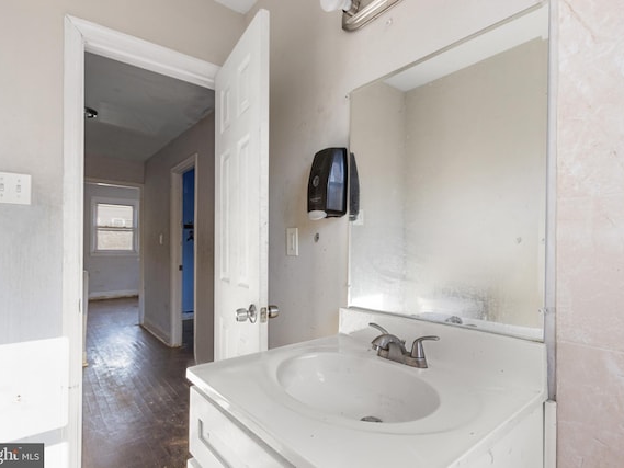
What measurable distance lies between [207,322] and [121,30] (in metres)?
2.22

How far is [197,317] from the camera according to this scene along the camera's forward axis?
315cm

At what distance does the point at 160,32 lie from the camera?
165 cm

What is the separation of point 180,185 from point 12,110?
2.50 m

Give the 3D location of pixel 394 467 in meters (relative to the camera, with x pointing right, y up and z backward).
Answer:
(0.11, -0.32, -0.46)

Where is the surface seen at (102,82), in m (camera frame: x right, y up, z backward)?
(-1.50, 1.09, -2.44)

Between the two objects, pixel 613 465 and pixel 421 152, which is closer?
pixel 613 465

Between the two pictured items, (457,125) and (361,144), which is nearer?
(457,125)

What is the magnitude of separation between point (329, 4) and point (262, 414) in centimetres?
124

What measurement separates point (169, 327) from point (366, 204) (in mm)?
3274

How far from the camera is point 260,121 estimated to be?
127cm

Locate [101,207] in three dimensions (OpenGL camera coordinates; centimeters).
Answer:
(-406, 51, -658)

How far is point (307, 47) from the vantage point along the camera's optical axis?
4.94 feet

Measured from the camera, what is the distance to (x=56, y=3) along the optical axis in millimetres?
1403

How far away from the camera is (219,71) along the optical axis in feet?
5.77

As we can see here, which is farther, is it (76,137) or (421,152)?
(76,137)

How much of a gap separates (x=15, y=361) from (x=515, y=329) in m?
1.73

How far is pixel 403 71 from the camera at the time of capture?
3.61 feet

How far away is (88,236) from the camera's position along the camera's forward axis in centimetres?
635

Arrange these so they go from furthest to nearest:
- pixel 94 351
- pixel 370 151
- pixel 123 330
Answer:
pixel 123 330, pixel 94 351, pixel 370 151

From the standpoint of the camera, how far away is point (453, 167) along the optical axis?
99cm

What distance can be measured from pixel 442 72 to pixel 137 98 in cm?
255

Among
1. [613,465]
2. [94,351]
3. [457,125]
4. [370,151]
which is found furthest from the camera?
[94,351]
